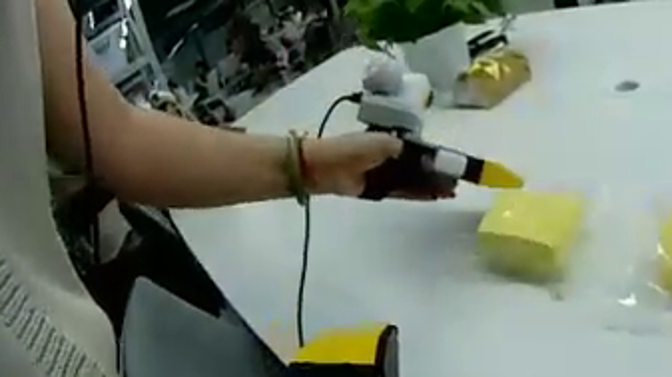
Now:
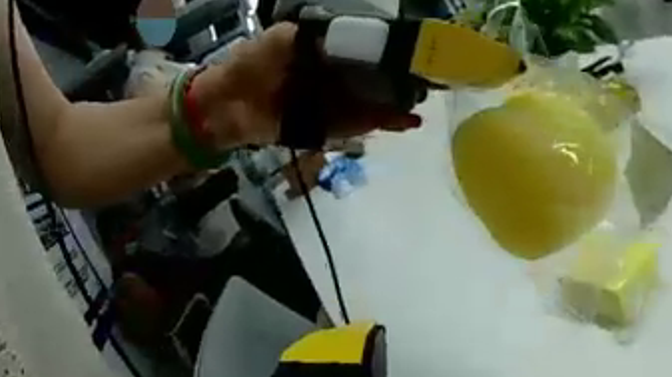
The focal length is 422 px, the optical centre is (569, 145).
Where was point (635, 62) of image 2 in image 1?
[520, 35]
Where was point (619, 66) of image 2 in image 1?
[503, 39]
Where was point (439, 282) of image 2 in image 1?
[349, 259]
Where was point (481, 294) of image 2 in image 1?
[397, 265]
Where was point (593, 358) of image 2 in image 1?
[531, 313]
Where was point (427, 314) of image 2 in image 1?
[343, 293]
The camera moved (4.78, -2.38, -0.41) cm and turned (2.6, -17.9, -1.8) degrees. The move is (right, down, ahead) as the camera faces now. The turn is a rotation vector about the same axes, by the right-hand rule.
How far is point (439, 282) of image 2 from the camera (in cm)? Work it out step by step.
Match in image 1: (349, 259)
Lens distortion: too large to triangulate
Estimated depth ≈ 51.6 cm
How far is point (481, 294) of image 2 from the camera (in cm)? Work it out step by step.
Match in image 1: (397, 265)
Lens distortion: too large to triangulate
Estimated depth ≈ 46.8 cm
